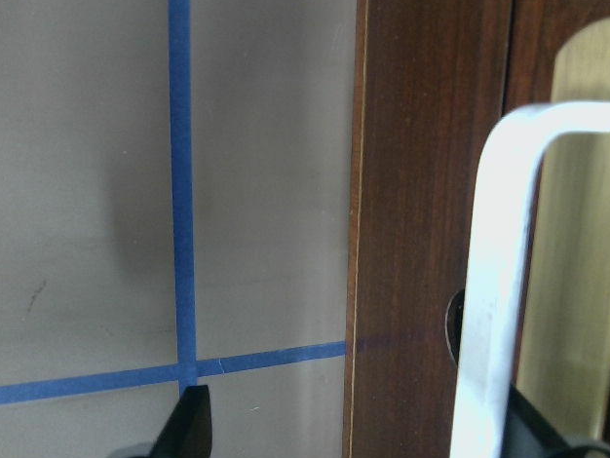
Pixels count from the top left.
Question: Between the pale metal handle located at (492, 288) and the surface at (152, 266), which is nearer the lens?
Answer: The pale metal handle located at (492, 288)

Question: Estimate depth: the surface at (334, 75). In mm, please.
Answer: Around 247 mm

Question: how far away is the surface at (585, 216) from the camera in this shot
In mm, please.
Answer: Around 116 mm

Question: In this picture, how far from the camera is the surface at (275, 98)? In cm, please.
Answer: Around 23.9 cm

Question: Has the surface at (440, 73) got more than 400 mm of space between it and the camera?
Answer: Nope

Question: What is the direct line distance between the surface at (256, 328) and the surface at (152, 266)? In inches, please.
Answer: Around 2.7 in

